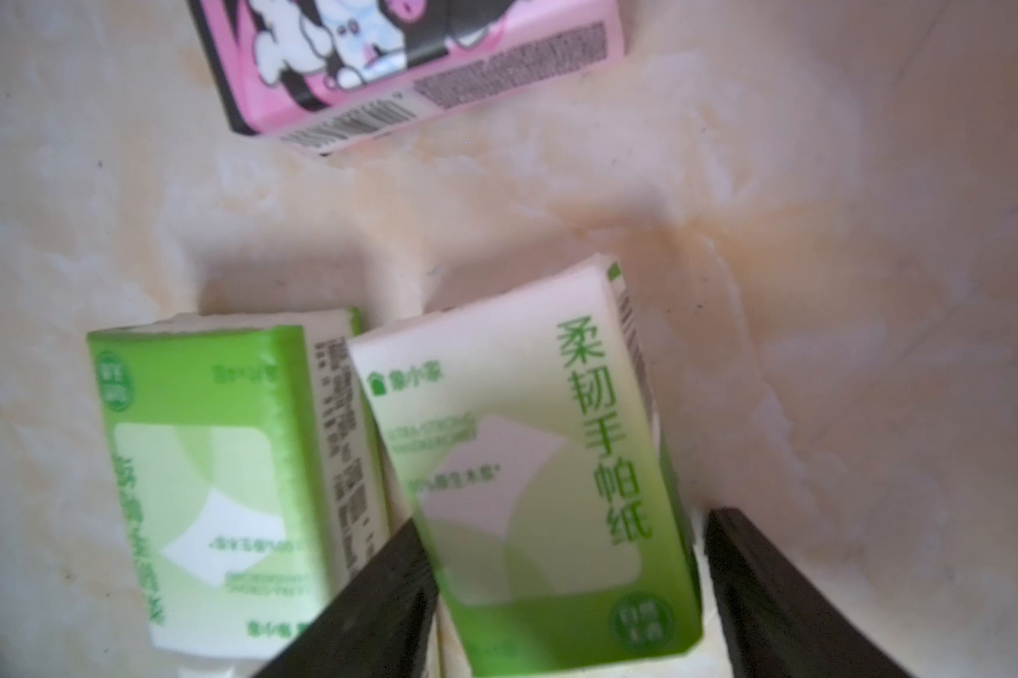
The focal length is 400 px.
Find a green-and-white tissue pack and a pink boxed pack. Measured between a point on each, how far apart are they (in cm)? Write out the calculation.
Green-and-white tissue pack: at (236, 420), depth ≈ 8.0 cm
Pink boxed pack: at (343, 52), depth ≈ 6.8 cm
Offset in the image plane ≈ 6.8 cm
Depth offset = 8.0 − 6.8 = 1.2 cm
Straight-line distance = √(offset in the image plane² + depth offset²) = √(6.8² + 1.2²) = 6.9 cm
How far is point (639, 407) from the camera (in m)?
0.068
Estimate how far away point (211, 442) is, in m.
0.081
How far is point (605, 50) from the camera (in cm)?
7.8
